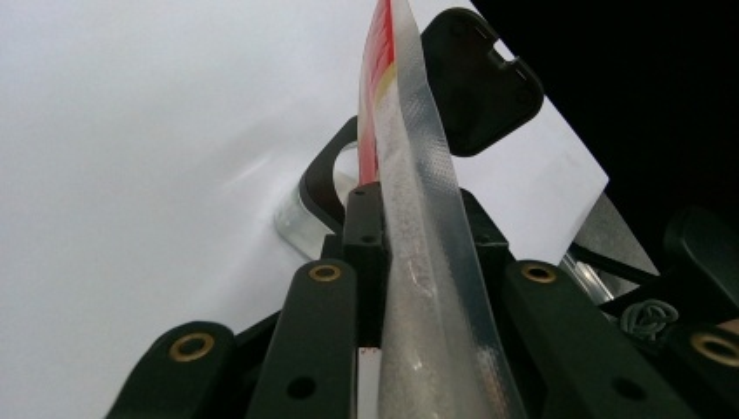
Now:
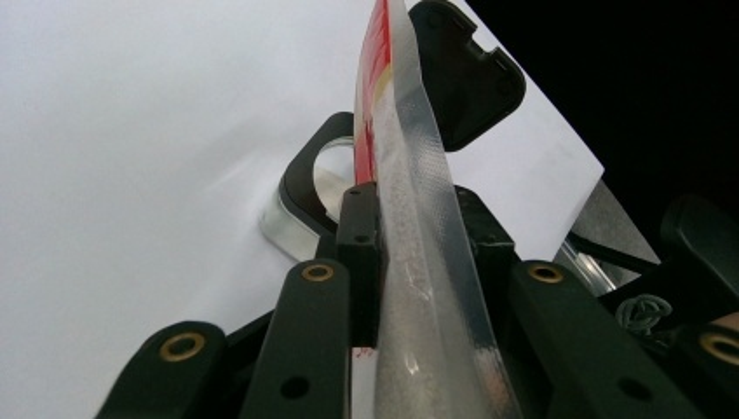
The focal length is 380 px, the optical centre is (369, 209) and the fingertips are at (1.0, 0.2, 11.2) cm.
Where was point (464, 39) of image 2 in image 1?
[486, 48]
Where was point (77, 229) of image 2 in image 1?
[92, 223]
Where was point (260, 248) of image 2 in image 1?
[275, 246]
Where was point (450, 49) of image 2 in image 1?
[471, 57]
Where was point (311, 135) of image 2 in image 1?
[331, 136]
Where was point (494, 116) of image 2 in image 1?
[511, 123]
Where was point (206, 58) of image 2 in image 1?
[224, 57]
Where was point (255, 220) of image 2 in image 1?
[270, 219]
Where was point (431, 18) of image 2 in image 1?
[455, 26]
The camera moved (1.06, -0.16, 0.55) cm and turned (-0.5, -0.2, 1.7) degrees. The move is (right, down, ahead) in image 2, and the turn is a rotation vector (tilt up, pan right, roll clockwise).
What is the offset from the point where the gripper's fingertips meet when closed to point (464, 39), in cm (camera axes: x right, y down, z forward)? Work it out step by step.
Same point in image 1: (486, 48)
Lens distortion: small
Without the rotation = (486, 48) rotated by (0.5, 0.2, -1.7) degrees = (483, 40)
Disparity in x = 483 - 464 = 19 px
Pixels from centre = 483 - 369 = 114 px
Depth = (focal length * move right - pixels from centre * move ahead) / disparity = (380 * 1.06 - 114 * 0.55) / 19 = (402.8 - 62.7) / 19 = 340.1 / 19 = 17.9 cm
Right of the camera = (x - centre x) * depth / focal length = (464 - 369) * 17.9 / 380 = 4.5 cm
Down from the camera = (y - centre y) * depth / focal length = (39 - 209) * 17.9 / 380 = -8.0 cm
Offset = (right, down, depth) - fingertips = (4.5, -8.0, 17.9) - (1.0, 0.2, 11.2) = (3.5, -8.2, 6.7) cm
If I closed now, would that point be between the fingertips? no
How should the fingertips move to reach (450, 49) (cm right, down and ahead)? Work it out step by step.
Same point in image 1: (471, 57)
Lens distortion: small
Without the rotation = (471, 57) rotated by (0.5, 0.2, -1.7) degrees = (468, 50)
Disparity in x = 468 - 450 = 18 px
Pixels from centre = 468 - 369 = 99 px
Depth = (focal length * move right - pixels from centre * move ahead) / disparity = (380 * 1.06 - 99 * 0.55) / 18 = (402.8 - 54.45) / 18 = 348.35 / 18 = 19.4 cm
Right of the camera = (x - centre x) * depth / focal length = (450 - 369) * 19.4 / 380 = 4.1 cm
Down from the camera = (y - centre y) * depth / focal length = (49 - 209) * 19.4 / 380 = -8.2 cm
Offset = (right, down, depth) - fingertips = (4.1, -8.2, 19.4) - (1.0, 0.2, 11.2) = (3.1, -8.4, 8.2) cm
If I closed now, would that point be between the fingertips? no
